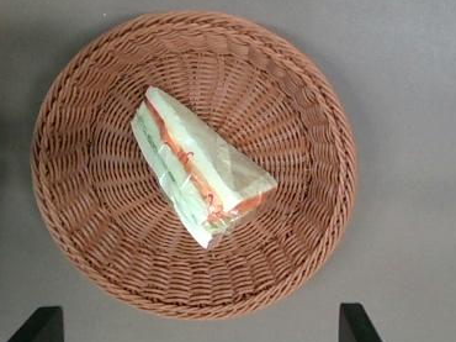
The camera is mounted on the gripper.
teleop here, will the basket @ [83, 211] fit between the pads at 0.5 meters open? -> yes
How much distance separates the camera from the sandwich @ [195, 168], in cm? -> 37.9
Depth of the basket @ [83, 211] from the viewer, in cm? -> 46.1
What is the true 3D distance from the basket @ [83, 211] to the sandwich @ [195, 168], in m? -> 0.156
